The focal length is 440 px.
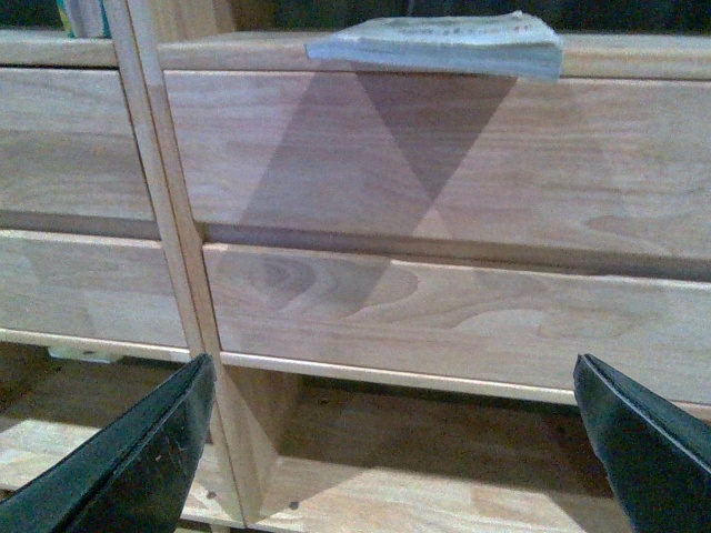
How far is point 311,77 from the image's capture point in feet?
1.096

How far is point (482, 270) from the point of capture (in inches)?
15.39

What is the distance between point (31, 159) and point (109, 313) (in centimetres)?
17.8

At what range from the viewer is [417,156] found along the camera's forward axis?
34.6cm

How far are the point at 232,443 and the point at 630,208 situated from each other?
518mm

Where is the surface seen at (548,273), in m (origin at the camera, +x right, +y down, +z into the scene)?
(0.168, 0.002, 0.384)

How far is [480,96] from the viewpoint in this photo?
1.050ft

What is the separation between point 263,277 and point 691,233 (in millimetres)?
368

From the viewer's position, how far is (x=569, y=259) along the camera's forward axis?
1.241ft

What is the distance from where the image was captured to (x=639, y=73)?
0.302 meters

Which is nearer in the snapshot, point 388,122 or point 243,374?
point 388,122

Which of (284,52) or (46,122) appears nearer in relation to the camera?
(284,52)

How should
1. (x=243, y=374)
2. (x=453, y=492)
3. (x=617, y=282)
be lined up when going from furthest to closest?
(x=453, y=492)
(x=243, y=374)
(x=617, y=282)

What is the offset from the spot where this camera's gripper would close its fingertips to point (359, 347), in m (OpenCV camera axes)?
(-0.004, 0.056, 0.362)

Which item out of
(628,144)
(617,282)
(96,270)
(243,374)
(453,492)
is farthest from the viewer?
(453,492)

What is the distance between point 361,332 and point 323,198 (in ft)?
0.490

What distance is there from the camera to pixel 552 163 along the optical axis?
334mm

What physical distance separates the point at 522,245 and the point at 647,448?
311 mm

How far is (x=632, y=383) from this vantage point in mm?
87

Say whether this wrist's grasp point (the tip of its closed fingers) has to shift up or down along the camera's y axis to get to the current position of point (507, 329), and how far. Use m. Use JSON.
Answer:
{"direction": "down", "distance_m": 0.033}

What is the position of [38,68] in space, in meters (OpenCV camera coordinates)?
(-0.273, -0.175, 0.377)

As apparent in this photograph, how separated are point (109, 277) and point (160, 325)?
0.075m

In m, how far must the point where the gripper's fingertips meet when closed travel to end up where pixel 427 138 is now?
0.273

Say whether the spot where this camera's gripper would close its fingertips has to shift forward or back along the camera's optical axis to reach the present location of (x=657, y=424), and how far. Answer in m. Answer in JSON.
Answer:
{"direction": "back", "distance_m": 0.024}

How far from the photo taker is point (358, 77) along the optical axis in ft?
1.073

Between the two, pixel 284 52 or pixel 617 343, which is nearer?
pixel 284 52

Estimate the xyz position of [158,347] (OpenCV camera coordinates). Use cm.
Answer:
(-22.9, 8.8, 51.1)
